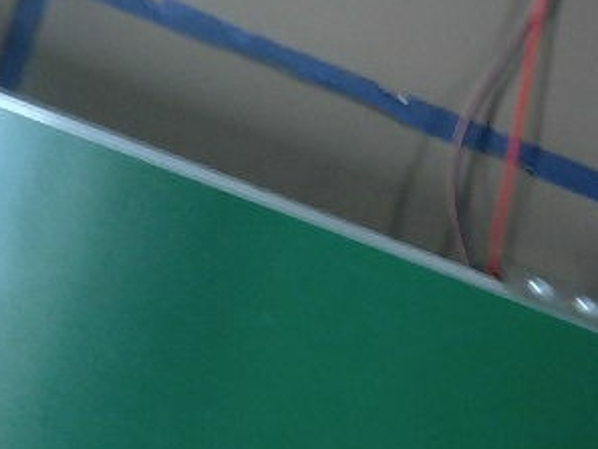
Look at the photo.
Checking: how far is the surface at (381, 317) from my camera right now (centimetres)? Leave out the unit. 26.0
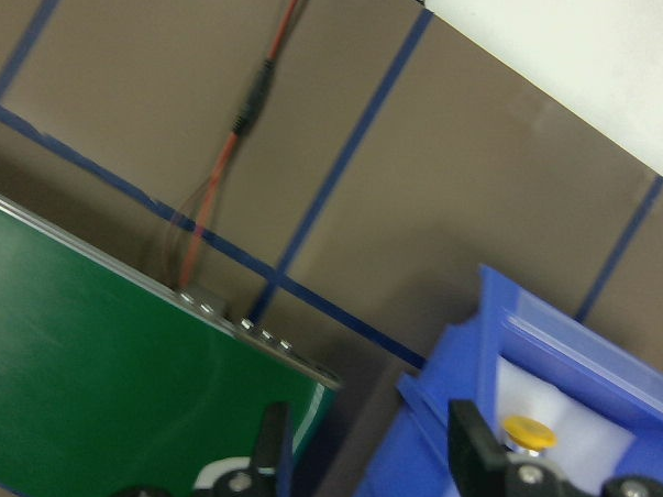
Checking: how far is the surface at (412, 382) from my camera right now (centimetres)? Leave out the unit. 39.2
